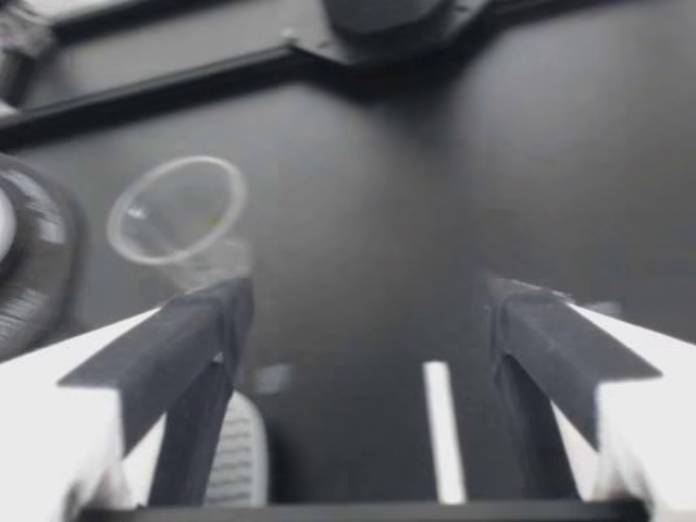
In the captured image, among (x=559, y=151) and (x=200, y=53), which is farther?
(x=200, y=53)

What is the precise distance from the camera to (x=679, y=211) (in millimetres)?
446

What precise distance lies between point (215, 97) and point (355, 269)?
0.24 m

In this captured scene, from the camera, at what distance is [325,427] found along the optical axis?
16.38 inches

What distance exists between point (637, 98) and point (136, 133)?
16.47 inches

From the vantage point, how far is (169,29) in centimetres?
68.7

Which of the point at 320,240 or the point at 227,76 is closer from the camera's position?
the point at 320,240

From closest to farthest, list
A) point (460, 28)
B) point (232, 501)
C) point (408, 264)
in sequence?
point (232, 501)
point (408, 264)
point (460, 28)

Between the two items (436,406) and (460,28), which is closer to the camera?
(436,406)

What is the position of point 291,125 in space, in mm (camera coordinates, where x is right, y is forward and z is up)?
(-64, 576, 109)

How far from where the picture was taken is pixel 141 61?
26.24 inches

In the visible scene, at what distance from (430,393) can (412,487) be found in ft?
0.19

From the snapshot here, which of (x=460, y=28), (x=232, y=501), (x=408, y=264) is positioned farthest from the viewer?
(x=460, y=28)

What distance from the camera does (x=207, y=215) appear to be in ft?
1.72

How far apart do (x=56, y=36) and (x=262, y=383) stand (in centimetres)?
49.7

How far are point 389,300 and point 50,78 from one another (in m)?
0.45

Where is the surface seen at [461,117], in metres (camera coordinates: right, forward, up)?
(0.071, 0.537, 0.108)

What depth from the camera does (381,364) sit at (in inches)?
16.99

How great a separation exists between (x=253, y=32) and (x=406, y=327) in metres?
0.36

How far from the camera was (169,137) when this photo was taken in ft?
1.98

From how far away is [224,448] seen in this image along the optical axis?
39.7 centimetres

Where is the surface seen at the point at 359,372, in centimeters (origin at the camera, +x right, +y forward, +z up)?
(-0.6, 43.2, -7.2)

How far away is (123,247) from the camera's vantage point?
448mm
